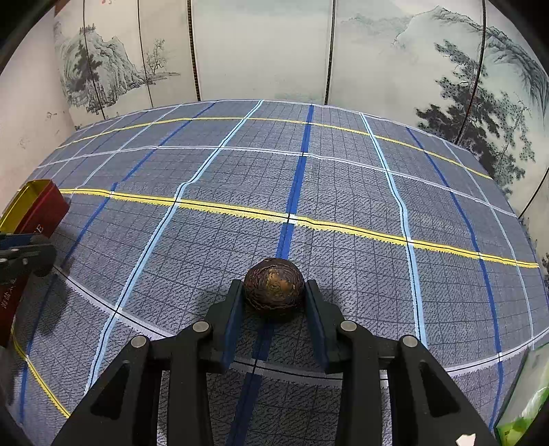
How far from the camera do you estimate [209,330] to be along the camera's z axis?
73mm

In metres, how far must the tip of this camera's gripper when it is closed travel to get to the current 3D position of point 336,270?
0.044

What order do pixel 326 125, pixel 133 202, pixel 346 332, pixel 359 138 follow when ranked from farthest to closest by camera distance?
pixel 326 125
pixel 359 138
pixel 133 202
pixel 346 332

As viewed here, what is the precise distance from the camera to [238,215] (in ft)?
0.554

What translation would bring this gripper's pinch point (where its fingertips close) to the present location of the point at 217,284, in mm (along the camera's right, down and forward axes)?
(-37, -3, 1)

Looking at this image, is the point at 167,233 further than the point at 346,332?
Yes

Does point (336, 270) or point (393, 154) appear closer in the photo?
point (336, 270)

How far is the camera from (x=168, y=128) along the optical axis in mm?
306

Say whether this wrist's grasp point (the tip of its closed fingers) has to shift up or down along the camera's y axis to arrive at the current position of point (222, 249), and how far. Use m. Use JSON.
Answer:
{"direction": "up", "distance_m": 0.025}

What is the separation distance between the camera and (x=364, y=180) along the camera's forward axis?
0.663 feet

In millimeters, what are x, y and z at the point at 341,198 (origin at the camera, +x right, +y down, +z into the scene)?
(62, -31, 182)

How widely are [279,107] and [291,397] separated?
419 millimetres

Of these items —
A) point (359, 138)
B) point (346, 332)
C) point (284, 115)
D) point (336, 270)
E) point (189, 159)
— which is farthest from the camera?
point (284, 115)

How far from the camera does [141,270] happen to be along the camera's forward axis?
0.441 feet

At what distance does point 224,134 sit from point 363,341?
29.0 centimetres

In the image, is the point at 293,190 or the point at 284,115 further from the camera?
the point at 284,115

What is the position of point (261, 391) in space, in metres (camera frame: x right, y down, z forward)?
(-0.006, 0.084, 0.089)

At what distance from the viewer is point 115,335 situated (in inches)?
3.97

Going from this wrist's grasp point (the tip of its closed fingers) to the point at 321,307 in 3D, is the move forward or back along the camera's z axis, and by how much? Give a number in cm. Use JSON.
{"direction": "back", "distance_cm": 4.0}

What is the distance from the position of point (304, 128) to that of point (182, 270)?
256mm

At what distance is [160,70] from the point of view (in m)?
0.680

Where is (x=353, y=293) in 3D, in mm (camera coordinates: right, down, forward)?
(52, 39, 125)

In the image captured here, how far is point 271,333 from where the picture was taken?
0.362ft

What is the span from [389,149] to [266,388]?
0.317 metres

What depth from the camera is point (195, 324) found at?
2.98 inches

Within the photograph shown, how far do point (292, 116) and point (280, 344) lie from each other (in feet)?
1.099

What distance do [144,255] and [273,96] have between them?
0.731 metres
